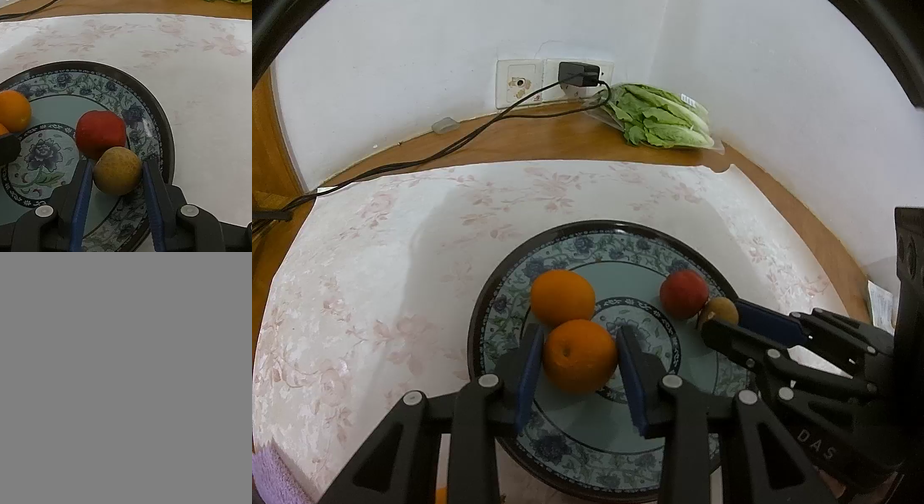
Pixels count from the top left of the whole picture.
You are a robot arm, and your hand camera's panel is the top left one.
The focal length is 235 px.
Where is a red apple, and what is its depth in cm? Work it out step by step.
Position in the image: (101, 135)
Edge pixels: (76, 143), (123, 121)
Apparent size = sqrt((123 - 76)^2 + (143 - 121)^2) = 52 px
Real size: about 3.2 cm
Depth = focal length * real size / apparent size = 235 * 3.2 / 52 = 14.5 cm
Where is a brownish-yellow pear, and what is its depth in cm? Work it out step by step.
Position in the image: (117, 171)
Edge pixels: (103, 192), (133, 152)
Apparent size = sqrt((133 - 103)^2 + (192 - 152)^2) = 50 px
Real size: about 2.6 cm
Depth = focal length * real size / apparent size = 235 * 2.6 / 50 = 12.2 cm
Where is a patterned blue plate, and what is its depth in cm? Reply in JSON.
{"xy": [80, 79], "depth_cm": 19.4}
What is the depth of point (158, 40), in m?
0.231
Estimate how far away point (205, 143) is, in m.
0.150
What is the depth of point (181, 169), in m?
0.140
